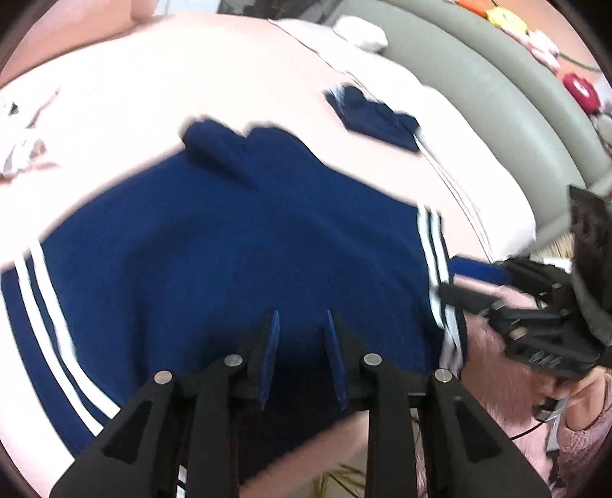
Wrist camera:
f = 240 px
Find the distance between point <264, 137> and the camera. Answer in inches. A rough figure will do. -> ~9 in
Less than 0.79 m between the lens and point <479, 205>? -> Yes
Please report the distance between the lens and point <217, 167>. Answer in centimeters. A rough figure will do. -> ~19 cm
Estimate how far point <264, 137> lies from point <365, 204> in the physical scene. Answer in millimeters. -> ~134 mm
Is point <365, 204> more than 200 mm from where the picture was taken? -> Yes
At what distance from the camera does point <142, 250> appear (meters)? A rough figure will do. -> ~0.14 m
